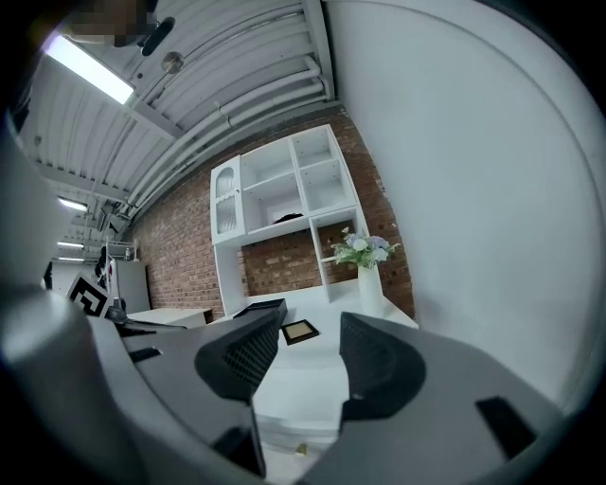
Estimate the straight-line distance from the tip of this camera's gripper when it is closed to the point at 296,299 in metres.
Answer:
0.913

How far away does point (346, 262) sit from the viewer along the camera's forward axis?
100.8 centimetres

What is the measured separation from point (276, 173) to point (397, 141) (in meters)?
0.923

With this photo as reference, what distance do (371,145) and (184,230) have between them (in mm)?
2165

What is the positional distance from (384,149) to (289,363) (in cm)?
123.1

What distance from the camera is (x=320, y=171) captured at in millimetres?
901

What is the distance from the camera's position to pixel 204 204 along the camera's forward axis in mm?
1394

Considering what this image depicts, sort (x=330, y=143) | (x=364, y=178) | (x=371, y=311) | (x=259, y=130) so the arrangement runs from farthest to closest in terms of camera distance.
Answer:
(x=259, y=130) > (x=364, y=178) > (x=330, y=143) > (x=371, y=311)

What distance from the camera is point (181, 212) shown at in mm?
1503

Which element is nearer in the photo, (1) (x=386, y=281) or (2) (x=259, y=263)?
(1) (x=386, y=281)

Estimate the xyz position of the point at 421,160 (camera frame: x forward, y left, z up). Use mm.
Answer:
(511, -545, 380)

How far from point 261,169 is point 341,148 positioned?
72.5 centimetres

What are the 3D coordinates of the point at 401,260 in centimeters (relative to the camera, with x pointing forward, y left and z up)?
(92.5, -69.8, -13.6)

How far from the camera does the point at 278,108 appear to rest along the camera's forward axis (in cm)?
115.2

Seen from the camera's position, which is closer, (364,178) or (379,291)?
(379,291)

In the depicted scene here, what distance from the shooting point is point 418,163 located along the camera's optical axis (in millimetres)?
540

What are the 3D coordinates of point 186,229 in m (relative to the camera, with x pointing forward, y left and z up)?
(1.433, 1.440, 0.140)

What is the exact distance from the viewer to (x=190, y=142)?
4.108ft

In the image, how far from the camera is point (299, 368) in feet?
1.070

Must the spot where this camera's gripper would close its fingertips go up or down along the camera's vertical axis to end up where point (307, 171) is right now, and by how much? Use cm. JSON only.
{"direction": "up", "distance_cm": 50.2}

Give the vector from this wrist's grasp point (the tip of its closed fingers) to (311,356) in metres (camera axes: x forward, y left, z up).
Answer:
(0.242, -0.025, -0.279)

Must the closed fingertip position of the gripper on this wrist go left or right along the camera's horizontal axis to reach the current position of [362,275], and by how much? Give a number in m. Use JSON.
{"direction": "right", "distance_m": 0.197}

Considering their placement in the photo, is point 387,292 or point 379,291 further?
point 387,292

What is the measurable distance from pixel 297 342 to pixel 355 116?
1.665 meters

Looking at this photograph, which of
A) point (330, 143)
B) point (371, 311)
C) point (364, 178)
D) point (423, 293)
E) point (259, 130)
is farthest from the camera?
point (259, 130)

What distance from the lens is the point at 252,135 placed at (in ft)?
4.516

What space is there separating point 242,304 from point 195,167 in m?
1.901
